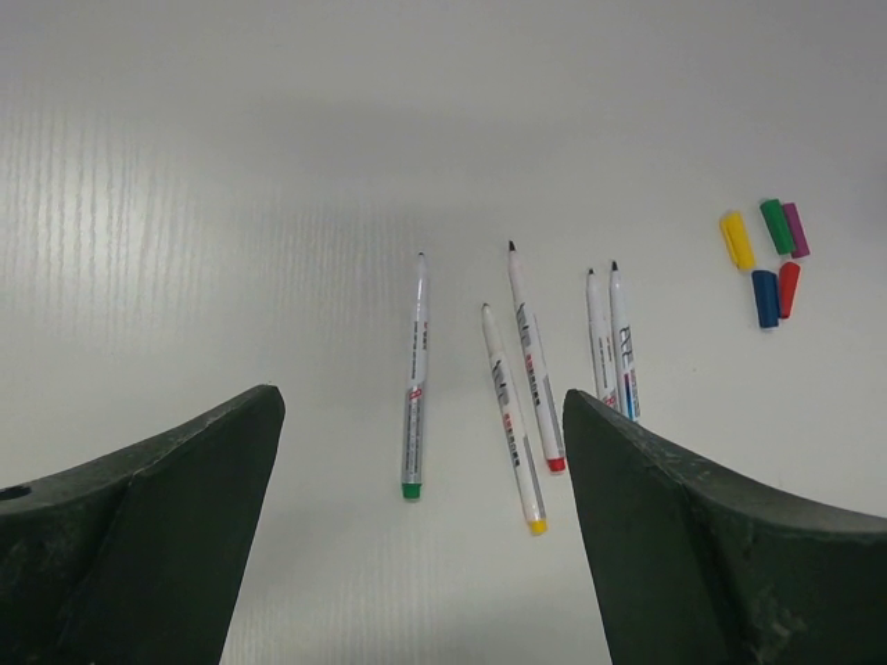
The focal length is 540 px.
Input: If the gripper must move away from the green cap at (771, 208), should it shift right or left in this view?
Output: left
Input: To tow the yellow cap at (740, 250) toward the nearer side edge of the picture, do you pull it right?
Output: yes
